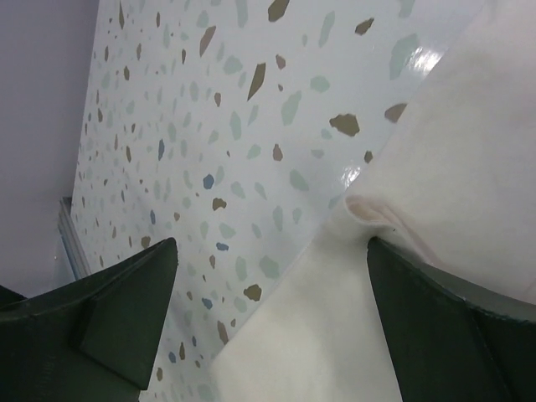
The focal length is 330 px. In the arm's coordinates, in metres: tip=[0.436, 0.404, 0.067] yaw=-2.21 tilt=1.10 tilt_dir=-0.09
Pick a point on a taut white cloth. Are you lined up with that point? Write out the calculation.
Taut white cloth: at (450, 183)
Going straight down, the gripper lands at: (319, 239)
Gap right in the picture ≈ 0.061 m
Gap up in the picture ≈ 0.028 m
Picture right, in the arm's axes = (cos(yaw), sin(yaw)) = (cos(-2.21), sin(-2.21)) = (-0.597, -0.803)
Picture up, in the arm's axes = (-sin(yaw), cos(yaw)) = (0.803, -0.597)
Move = gap right * picture right + gap up * picture up = 0.061 * (-0.597, -0.803) + 0.028 * (0.803, -0.597) = (-0.014, -0.066) m
New position = tip + move = (0.436, 0.404) + (-0.014, -0.066) = (0.422, 0.338) m
Distance to move = sqrt((-0.014)^2 + (-0.066)^2) = 0.067 m
Lined up (within 0.02 m)? 0.067 >= 0.02, so no
